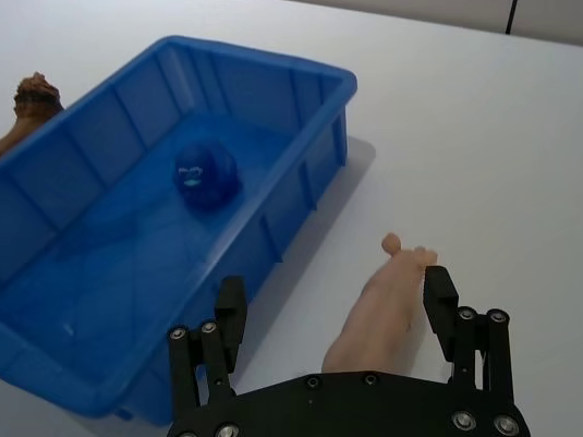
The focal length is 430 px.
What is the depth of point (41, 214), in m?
0.293
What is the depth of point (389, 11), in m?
0.494
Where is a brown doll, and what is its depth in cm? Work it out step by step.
Position in the image: (371, 341)
Edges: (357, 302), (410, 325)
Size in pixels = sqrt((410 - 357)^2 + (325 - 302)^2) = 58 px
Real size: about 2.8 cm
Distance from the camera = focal length * real size / size in pixels = 430 * 2.8 / 58 = 20.8 cm
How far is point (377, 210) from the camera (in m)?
0.303
